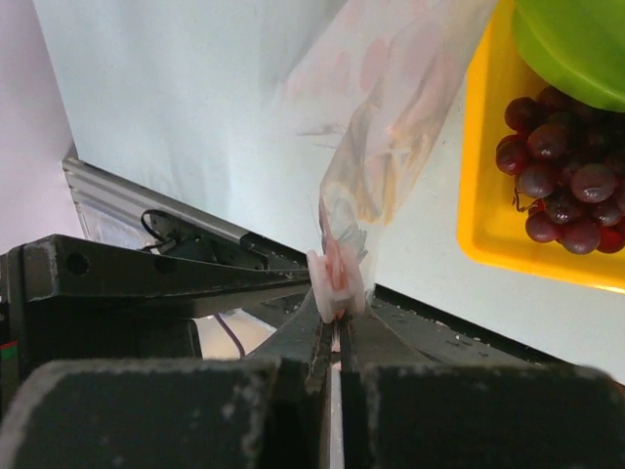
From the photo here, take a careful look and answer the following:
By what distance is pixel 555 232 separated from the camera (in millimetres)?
237

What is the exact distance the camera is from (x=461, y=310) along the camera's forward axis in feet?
1.25

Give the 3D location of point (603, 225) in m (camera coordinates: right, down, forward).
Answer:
(0.164, -0.005, 0.225)

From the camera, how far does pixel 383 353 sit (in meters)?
0.08

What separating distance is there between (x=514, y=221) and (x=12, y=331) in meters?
0.28

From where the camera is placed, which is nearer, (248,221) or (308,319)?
(308,319)

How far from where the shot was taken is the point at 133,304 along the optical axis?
163 millimetres

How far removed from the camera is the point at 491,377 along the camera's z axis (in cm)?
3.3

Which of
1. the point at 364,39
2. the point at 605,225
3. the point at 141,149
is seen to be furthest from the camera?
the point at 141,149

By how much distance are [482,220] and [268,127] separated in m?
0.23

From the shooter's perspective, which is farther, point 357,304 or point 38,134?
point 38,134

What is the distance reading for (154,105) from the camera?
1.624 feet

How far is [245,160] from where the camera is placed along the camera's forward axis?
0.45m

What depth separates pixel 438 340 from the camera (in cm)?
40.7

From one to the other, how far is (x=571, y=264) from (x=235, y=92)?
329mm

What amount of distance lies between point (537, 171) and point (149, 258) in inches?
8.05

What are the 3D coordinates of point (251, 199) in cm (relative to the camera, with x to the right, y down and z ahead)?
(-6.7, -3.9, 47.4)

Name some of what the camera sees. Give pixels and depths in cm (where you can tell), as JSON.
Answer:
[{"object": "zip-top bag", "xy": [391, 128]}, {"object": "zipper", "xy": [340, 274], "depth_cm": 10.7}, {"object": "food", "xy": [596, 176], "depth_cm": 20.6}, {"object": "yellow tray", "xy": [480, 167], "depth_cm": 25.2}]
